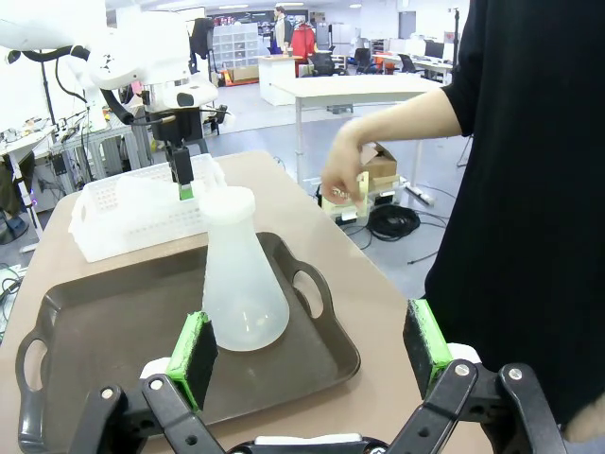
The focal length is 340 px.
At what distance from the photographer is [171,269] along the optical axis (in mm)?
478

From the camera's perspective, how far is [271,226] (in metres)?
0.595

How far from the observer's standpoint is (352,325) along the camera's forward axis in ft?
1.318

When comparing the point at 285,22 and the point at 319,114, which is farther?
the point at 285,22

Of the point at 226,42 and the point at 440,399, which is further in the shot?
the point at 226,42

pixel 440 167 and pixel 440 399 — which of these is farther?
pixel 440 167

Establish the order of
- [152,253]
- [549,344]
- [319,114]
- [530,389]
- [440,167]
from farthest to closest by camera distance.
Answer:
[319,114], [440,167], [152,253], [549,344], [530,389]

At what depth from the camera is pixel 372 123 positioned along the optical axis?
473mm

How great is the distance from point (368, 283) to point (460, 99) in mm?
285

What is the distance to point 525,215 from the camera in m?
0.288

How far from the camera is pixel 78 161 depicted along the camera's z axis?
81.46 inches

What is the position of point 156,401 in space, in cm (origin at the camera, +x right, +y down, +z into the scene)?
(-3.9, 4.4, 7.8)

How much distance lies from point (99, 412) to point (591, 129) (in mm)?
347

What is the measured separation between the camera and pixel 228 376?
33.7 centimetres

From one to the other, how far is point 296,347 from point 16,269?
854mm

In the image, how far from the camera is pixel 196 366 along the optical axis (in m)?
0.104

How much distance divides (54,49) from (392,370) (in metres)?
0.685

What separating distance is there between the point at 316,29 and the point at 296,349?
6.389 m

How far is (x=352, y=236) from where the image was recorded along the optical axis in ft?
6.812

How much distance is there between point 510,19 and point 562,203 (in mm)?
193

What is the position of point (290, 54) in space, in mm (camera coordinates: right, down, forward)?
(-226, -3150, 5405)

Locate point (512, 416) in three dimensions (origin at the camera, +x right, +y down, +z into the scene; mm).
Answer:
(56, 49, 71)

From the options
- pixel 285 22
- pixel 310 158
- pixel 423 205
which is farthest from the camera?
pixel 285 22
